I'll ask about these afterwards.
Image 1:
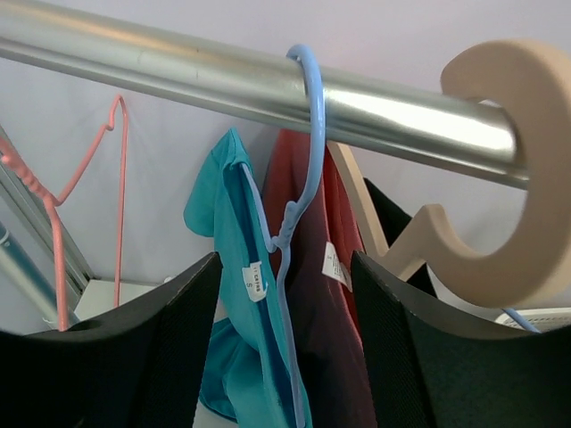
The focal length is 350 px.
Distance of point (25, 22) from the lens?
~10.1 centimetres

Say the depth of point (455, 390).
~6.0 centimetres

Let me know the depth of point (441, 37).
~30.2 centimetres

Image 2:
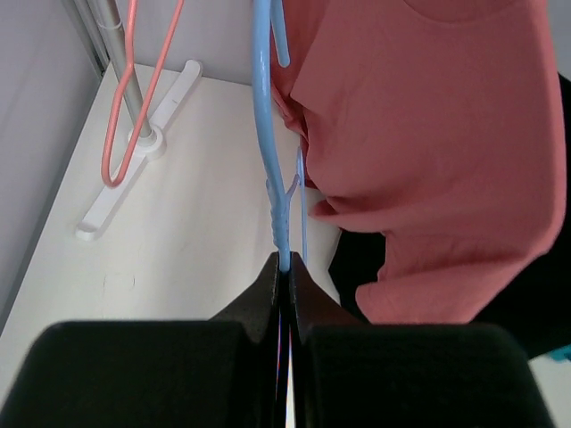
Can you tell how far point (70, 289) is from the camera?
~49.6 centimetres

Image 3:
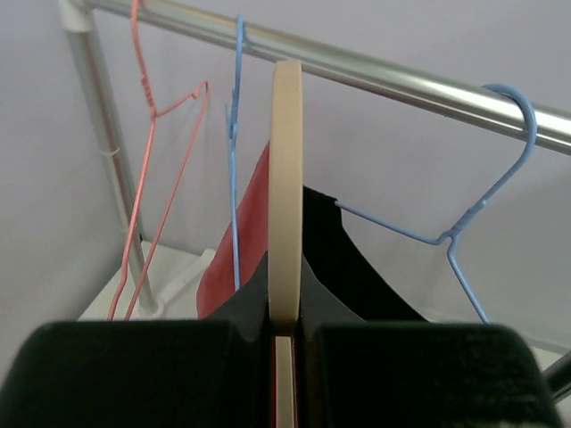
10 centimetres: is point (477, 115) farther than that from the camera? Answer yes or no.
Yes

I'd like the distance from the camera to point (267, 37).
~24.6 centimetres

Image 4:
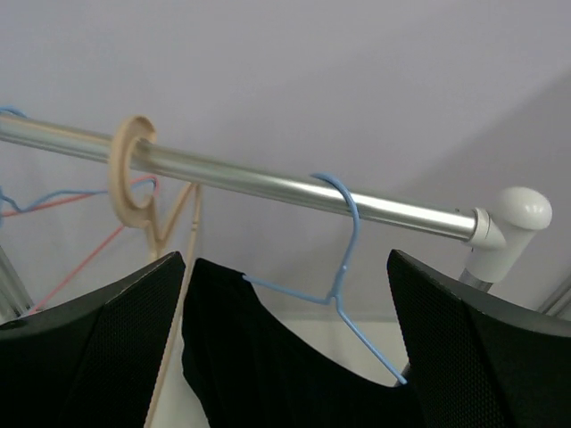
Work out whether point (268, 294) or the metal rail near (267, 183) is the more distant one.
Point (268, 294)

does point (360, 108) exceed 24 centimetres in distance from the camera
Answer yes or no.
Yes

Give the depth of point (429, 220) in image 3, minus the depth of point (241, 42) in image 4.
17.3 centimetres

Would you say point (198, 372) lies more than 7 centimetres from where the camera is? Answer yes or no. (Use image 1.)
Yes

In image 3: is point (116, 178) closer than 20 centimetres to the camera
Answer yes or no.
No

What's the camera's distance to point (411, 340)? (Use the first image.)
~7.9 centimetres

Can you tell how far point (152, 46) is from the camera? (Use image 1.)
~9.7 centimetres

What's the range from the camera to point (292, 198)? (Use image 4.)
~21.9 centimetres

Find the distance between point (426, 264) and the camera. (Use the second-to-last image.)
~66.4 centimetres

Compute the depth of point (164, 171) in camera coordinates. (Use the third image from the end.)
~58.2 centimetres

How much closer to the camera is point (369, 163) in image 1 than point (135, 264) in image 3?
14.3 centimetres

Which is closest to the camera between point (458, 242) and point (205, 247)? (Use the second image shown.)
Point (458, 242)

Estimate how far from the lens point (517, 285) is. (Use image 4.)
~78.0 centimetres

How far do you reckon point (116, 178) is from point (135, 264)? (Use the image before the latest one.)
~17.7 centimetres

